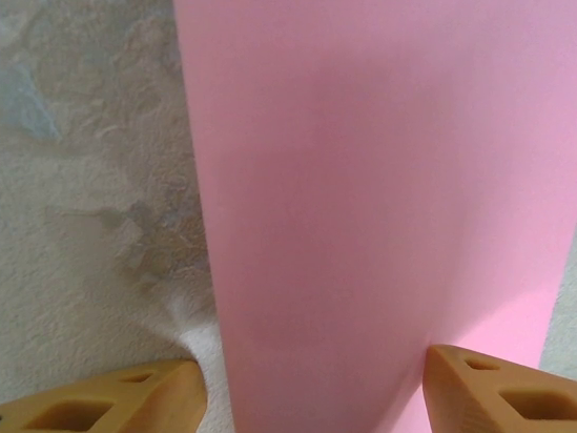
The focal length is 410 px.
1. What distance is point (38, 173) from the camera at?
0.066 meters.
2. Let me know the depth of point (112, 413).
0.066 meters.
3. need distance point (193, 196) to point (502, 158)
0.060 meters.
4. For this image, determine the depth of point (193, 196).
0.073 meters.
